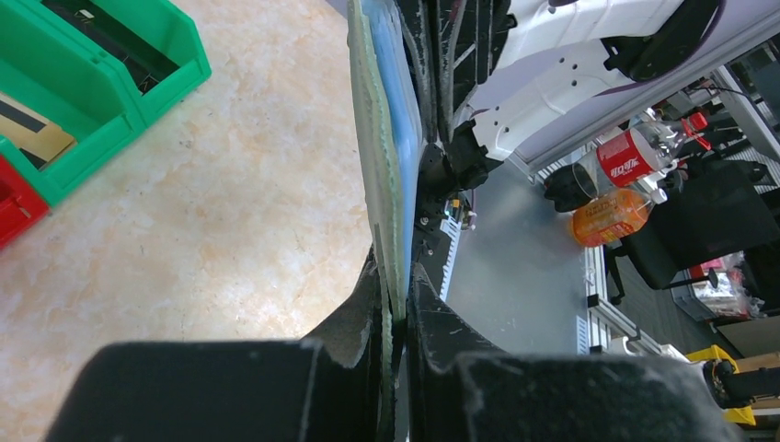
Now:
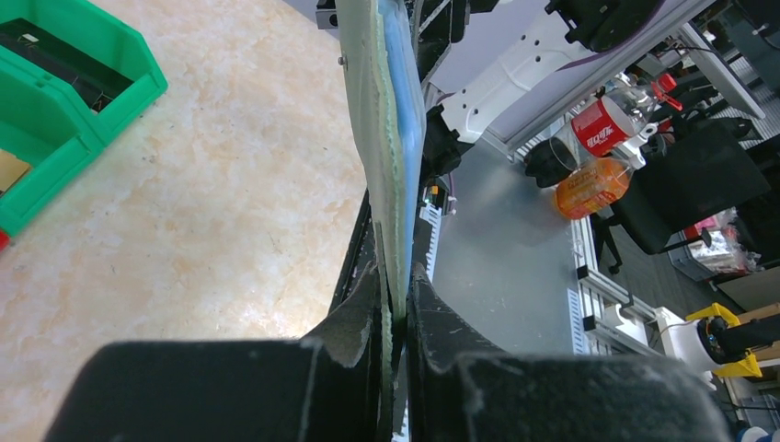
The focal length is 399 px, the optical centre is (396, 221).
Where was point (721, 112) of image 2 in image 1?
[737, 155]
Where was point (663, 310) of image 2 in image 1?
[669, 348]
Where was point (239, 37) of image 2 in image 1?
[281, 32]
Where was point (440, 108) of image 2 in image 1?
[472, 122]
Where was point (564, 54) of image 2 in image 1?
[602, 81]
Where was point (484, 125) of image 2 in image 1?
[514, 144]
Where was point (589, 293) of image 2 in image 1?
[597, 322]
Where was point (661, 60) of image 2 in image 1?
[691, 98]
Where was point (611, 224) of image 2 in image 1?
[617, 254]
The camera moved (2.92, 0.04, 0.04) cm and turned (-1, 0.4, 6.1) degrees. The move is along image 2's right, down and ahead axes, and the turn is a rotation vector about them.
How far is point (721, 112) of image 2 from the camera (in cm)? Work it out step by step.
Match in image 1: (737, 155)
Lens distortion: small
With the camera's turn undone = (737, 155) rotated by (1, -0.4, -6.1) degrees = (724, 113)
Shift in x = 724 - 721 = 3 px, too small to triangulate
Estimated depth ~ 387.3 cm
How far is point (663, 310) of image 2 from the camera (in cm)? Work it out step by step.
Match in image 1: (669, 348)
Lens distortion: small
With the camera's turn undone = (669, 348) rotated by (1, -0.4, -6.1) degrees = (675, 311)
Shift in x = 675 - 663 = 12 px
Pixels from centre = 675 - 396 = 279 px
Depth = (focal length * move right - pixels from centre * move ahead) / shift = (399 * 2.92 - 279 * 0.04) / 12 = (1165.08 - 11.16) / 12 = 1153.92 / 12 = 96.2 cm
